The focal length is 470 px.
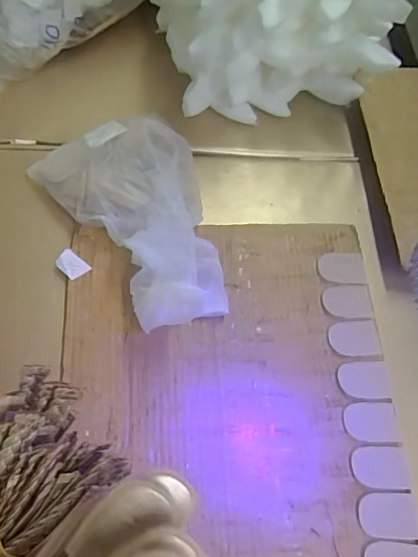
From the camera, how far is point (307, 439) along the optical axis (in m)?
0.40

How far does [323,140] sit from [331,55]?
0.09 m

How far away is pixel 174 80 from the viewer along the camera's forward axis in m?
0.54

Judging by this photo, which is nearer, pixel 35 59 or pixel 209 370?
pixel 209 370

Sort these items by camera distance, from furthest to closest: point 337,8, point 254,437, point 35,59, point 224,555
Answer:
1. point 35,59
2. point 337,8
3. point 254,437
4. point 224,555

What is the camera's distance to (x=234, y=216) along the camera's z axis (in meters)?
0.48

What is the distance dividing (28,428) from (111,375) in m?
0.18

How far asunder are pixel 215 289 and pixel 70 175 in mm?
177

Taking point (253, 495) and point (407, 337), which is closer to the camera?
point (253, 495)

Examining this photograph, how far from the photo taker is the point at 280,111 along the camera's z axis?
546 millimetres

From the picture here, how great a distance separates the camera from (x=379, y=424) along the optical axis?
41.7 centimetres

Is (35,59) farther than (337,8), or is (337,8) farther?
(35,59)

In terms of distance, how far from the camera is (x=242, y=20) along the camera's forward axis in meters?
0.46

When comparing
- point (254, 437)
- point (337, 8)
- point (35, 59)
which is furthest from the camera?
point (35, 59)

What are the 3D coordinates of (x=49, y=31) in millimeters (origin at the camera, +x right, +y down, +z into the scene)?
(-172, -265, 487)

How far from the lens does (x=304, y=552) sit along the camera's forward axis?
0.36 meters

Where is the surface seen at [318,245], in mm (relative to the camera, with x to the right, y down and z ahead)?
(106, -32, 482)

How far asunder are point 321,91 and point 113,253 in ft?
1.03

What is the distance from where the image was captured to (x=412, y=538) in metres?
0.38

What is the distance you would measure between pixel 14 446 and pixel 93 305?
0.21m

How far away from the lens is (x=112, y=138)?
1.470 feet

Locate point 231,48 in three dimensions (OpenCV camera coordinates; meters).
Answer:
(0.020, -0.225, 0.467)

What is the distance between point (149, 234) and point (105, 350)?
108 millimetres
